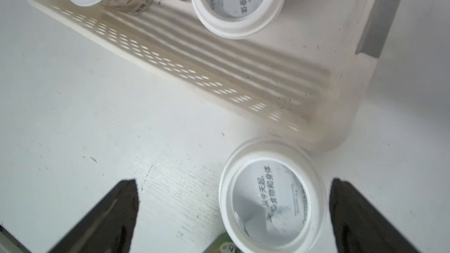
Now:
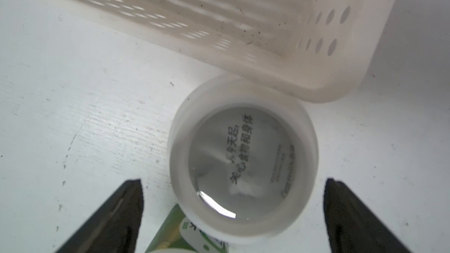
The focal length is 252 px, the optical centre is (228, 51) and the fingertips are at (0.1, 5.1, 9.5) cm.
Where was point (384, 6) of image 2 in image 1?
[360, 90]
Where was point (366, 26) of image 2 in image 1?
[348, 102]
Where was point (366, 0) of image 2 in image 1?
[347, 85]
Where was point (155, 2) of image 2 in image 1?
[217, 73]
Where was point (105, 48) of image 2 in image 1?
[179, 102]
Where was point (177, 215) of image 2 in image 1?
[220, 240]
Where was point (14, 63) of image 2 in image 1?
[121, 108]
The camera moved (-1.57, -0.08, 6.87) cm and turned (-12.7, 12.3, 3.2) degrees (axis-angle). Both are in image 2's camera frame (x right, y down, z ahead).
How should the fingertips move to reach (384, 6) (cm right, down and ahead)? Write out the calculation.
Same point in image 1: (360, 90)
Lens distortion: small
Corrected for the turn = (360, 90) rotated by (12.7, -12.3, -3.2) degrees = (297, 27)
Shift in x = 297 - 384 = -87 px
Pixels from centre = 297 - 228 = 69 px
Depth = (focal length × move right - pixels from centre × move ahead) / shift = (252 × (-1.57) - 69 × 6.87) / (-87) = (-395.64 - 474.03) / (-87) = -869.67 / (-87) = 10.0 cm
Right of the camera = (x - centre x) × depth / focal length = (384 - 228) × 10.0 / 252 = 6.2 cm
Down from the camera = (y - centre y) × depth / focal length = (6 - 51) × 10.0 / 252 = -1.8 cm
From the fingertips = (right, down, depth) - fingertips = (6.2, -1.8, 10.0) - (0.1, 5.1, 9.5) = (6.1, -6.9, 0.5) cm
Is that point where the fingertips would close? no
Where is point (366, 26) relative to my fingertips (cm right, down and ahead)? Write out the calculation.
Same point in image 1: (348, 102)
Lens distortion: small
Corrected for the turn = (348, 102) rotated by (12.7, -12.3, -3.2) degrees = (286, 39)
Shift in x = 286 - 366 = -80 px
Pixels from centre = 286 - 228 = 58 px
Depth = (focal length × move right - pixels from centre × move ahead) / shift = (252 × (-1.57) - 58 × 6.87) / (-80) = (-395.64 - 398.46) / (-80) = -794.1 / (-80) = 9.9 cm
Right of the camera = (x - centre x) × depth / focal length = (366 - 228) × 9.9 / 252 = 5.4 cm
Down from the camera = (y - centre y) × depth / focal length = (26 - 51) × 9.9 / 252 = -1.0 cm
From the fingertips = (right, down, depth) - fingertips = (5.4, -1.0, 9.9) - (0.1, 5.1, 9.5) = (5.3, -6.1, 0.4) cm
Is that point where the fingertips would close? no
